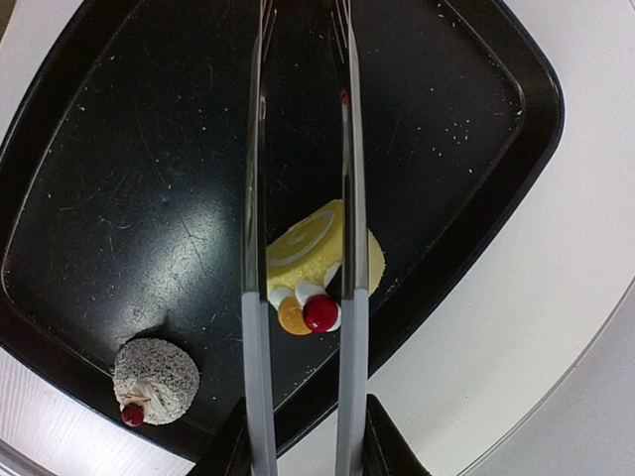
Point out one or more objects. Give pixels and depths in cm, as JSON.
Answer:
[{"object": "grey crumbed cake", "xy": [154, 375], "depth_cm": 16.5}, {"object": "black tray", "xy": [149, 198], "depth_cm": 16.3}, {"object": "yellow roll", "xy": [317, 253], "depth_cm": 13.6}]

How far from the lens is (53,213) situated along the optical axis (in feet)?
0.51

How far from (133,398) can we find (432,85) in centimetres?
23.4

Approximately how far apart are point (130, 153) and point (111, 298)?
0.281 ft

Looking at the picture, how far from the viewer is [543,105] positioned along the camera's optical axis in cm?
16.2

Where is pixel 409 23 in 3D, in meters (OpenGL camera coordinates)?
(0.053, 0.117, -0.154)

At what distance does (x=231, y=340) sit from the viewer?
194 mm

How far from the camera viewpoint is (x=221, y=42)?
145 millimetres

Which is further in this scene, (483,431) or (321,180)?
(483,431)

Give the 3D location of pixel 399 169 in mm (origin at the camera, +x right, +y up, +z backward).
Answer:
(48, 38, -178)

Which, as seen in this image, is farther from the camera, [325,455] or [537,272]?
[325,455]

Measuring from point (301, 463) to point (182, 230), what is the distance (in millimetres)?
210

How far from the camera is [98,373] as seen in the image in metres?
0.19

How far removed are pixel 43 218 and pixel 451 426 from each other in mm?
346

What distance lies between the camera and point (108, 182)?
0.514ft

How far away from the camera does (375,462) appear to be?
0.218 feet

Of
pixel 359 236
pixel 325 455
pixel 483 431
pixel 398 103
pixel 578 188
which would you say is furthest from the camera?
pixel 483 431

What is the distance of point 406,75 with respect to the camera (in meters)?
0.16
